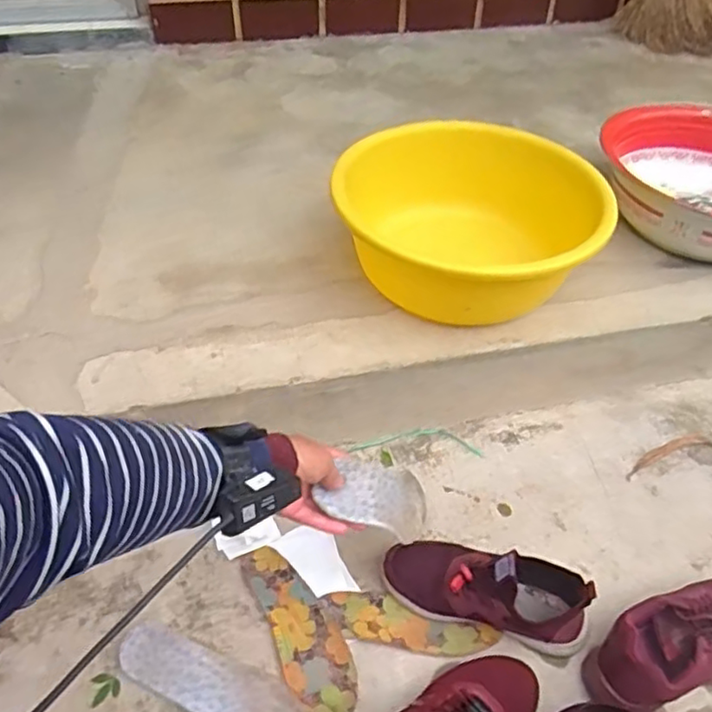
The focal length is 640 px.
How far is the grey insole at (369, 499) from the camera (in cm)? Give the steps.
Opposite edges: (312, 489), (423, 528)
Real size across the line of sight ~ 13.3 cm
Size in the image = sqrt((423 - 312)**2 + (528 - 489)**2) = 118 px
Depth = focal length * real size / size in the image = 640 * 13.3 / 118 = 72.1 cm
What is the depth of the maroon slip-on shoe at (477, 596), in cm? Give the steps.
Opposite edges: (384, 558), (586, 621)
Real size across the line of sight ~ 25.3 cm
Size in the image = sqrt((586 - 384)**2 + (621 - 558)**2) = 212 px
Depth = focal length * real size / size in the image = 640 * 25.3 / 212 = 76.4 cm
